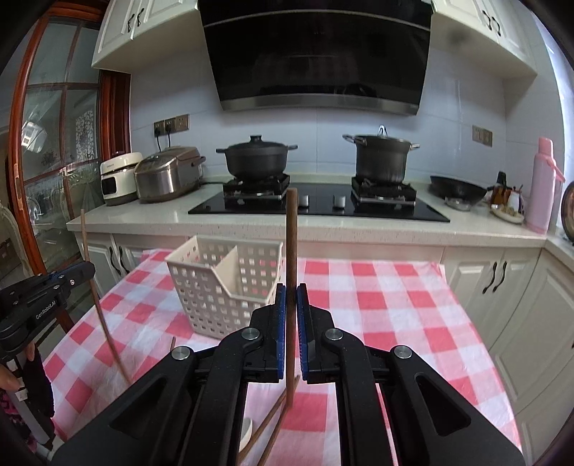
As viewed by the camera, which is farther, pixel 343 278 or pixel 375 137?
pixel 375 137

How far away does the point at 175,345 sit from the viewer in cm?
30.0

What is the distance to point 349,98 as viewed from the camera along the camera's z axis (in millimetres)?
788

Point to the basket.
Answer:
(222,280)

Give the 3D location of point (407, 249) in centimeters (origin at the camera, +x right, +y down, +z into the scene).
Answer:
(30.7, 3.1, 51.6)

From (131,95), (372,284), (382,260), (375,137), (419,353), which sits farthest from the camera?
(131,95)

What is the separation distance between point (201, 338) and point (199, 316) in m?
0.052

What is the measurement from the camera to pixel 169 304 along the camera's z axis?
1.285 ft

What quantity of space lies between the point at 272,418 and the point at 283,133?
42.02 inches

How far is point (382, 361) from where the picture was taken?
7.0 centimetres

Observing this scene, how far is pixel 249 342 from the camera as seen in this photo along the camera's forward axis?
0.075m

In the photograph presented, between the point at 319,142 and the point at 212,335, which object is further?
the point at 319,142

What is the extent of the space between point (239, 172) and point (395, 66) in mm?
771

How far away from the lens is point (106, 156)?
0.974 meters

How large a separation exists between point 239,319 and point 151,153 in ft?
4.206

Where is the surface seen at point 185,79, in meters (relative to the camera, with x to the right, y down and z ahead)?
(-0.570, -0.873, 0.896)

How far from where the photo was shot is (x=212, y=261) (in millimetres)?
347

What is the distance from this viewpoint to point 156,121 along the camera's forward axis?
1.011 metres
